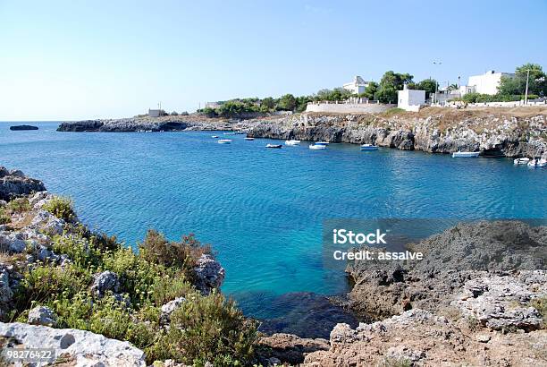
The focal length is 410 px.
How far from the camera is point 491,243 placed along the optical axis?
74.4 feet

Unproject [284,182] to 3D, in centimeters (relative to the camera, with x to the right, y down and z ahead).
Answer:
(146, -18, 5303)

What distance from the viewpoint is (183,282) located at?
42.0ft

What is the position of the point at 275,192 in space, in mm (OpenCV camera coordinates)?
(256, 973, 46469)

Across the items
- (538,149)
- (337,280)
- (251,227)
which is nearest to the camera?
(337,280)

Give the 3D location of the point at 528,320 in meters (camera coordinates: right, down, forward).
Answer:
(8.08, 4.32, 12.84)

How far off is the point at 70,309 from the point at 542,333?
507 inches

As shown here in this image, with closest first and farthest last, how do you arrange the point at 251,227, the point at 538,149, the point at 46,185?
the point at 251,227, the point at 46,185, the point at 538,149

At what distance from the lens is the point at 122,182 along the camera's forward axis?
5166cm

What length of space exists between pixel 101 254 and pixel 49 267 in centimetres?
236

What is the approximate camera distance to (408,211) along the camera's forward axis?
3741 cm

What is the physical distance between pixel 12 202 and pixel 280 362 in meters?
14.2

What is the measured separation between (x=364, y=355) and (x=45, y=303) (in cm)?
775

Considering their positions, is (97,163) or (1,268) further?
(97,163)

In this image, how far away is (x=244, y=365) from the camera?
8.65 meters

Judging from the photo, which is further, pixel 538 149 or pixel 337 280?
pixel 538 149

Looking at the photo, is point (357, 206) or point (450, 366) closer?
point (450, 366)

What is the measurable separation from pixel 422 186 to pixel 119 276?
44.7m

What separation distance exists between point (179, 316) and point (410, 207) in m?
33.9

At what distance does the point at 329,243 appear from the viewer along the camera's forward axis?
29281 millimetres

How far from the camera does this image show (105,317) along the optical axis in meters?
9.01

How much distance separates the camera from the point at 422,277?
20.8 metres

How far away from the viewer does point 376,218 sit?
34688 millimetres
